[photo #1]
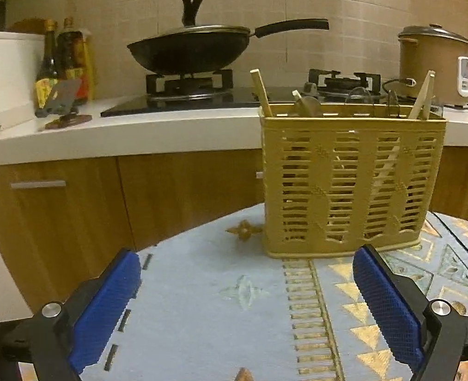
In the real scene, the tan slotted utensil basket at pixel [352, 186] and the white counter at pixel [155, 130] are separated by 29.0 cm, point to point.
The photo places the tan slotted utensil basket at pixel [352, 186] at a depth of 24.3 cm.
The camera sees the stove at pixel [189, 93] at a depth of 62.7 cm.
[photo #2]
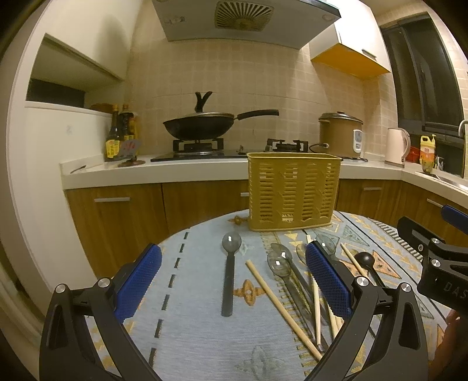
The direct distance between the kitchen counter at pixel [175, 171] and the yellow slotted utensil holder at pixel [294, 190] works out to 31.1 cm.
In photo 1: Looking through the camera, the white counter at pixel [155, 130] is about 40.6 cm away.
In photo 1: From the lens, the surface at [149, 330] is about 21.0 cm away.
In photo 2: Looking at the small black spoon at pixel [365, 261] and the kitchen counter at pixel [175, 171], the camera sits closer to the small black spoon.
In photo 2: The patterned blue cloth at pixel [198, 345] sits 12.8 cm from the camera.
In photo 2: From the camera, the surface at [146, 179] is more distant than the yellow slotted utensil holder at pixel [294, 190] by 14.5 cm.
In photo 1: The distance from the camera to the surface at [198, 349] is 19.3 cm.
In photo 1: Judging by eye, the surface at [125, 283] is 10.1 cm from the camera.
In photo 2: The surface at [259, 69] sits 92.4 cm from the camera.
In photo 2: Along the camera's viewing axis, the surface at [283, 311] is 16.5 cm out.
